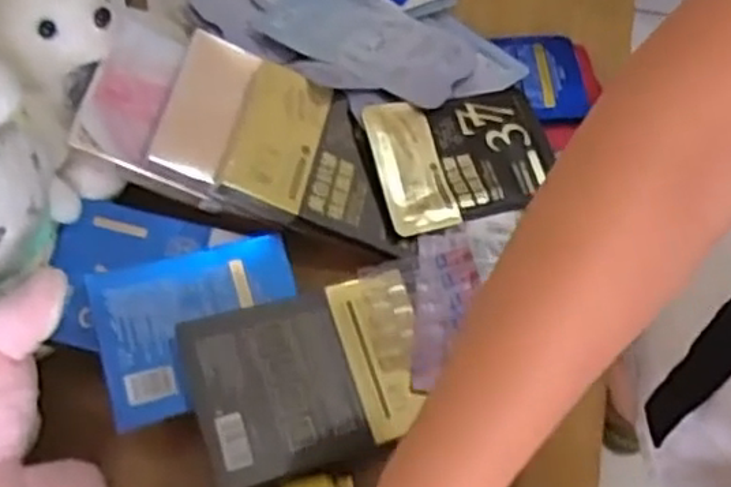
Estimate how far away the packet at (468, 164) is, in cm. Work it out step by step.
Edges: (376, 176), (544, 132)
True span: about 15.4 cm
Span in the image = sqrt((544 - 376)^2 + (176 - 132)^2) = 174 px
Focal length: about 830 px
Distance from the camera = focal length * true span / span in the image = 830 * 15.4 / 174 = 73.5 cm
